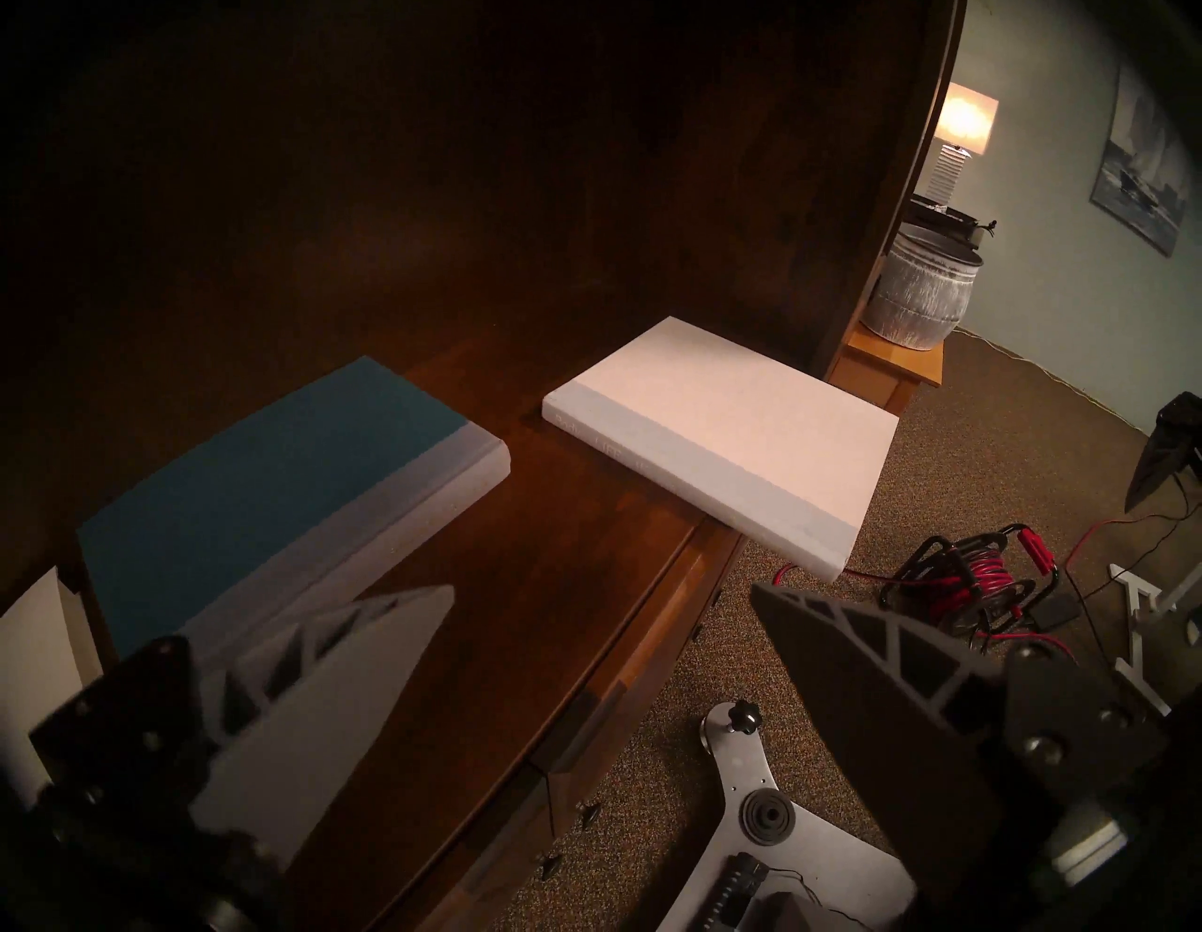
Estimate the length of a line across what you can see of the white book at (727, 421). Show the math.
Physical size ≈ 23.5 cm
Opposite edges: (611, 354), (869, 503)
Apparent size = √((869 - 611)² + (503 - 354)²) = 298 px
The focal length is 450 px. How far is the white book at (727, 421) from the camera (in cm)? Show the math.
Distance = focal length × physical size / apparent size = 450 × 23.5 / 298 = 35.5 cm
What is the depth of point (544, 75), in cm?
34.5
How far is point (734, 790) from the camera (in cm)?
74.5
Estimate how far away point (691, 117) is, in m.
0.386
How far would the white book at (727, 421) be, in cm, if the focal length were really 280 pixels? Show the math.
Distance = focal length × physical size / apparent size = 280 × 23.5 / 298 = 22.1 cm
